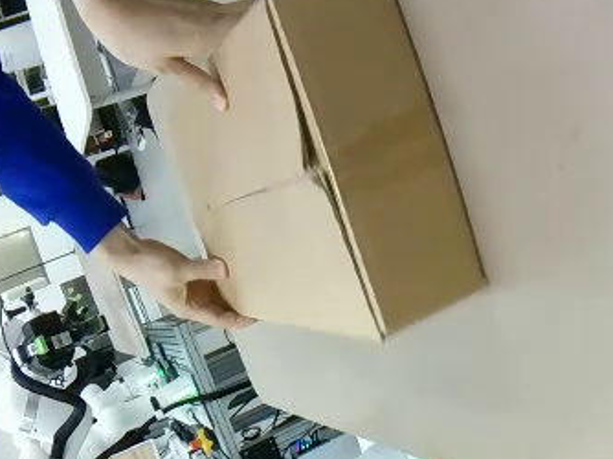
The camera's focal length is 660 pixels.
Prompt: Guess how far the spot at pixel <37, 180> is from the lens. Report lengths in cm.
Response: 69.2 cm

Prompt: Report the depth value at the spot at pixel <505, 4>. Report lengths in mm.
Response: 389 mm

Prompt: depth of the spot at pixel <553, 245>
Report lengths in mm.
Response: 423 mm

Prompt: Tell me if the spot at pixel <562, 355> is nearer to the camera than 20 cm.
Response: Nope

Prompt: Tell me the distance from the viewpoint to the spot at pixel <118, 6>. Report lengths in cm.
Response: 49.9 cm

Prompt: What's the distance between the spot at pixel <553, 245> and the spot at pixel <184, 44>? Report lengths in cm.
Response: 32.2 cm

